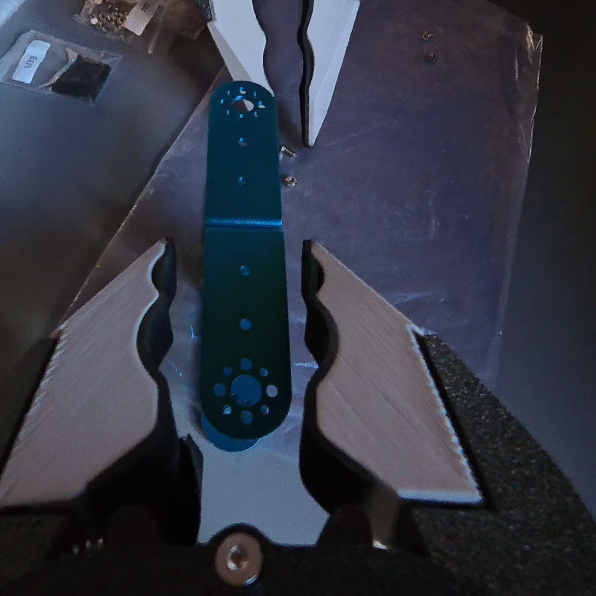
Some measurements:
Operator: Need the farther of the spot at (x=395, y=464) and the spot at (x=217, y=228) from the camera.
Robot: The spot at (x=217, y=228).
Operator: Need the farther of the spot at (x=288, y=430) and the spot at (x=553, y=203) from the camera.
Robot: The spot at (x=553, y=203).
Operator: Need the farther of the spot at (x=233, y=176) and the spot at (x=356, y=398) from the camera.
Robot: The spot at (x=233, y=176).
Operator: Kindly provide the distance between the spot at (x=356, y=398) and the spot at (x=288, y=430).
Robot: Looks like 9.3 cm.
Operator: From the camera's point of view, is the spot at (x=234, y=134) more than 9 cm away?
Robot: Yes
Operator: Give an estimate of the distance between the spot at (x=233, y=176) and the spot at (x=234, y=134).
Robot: I get 1.9 cm.
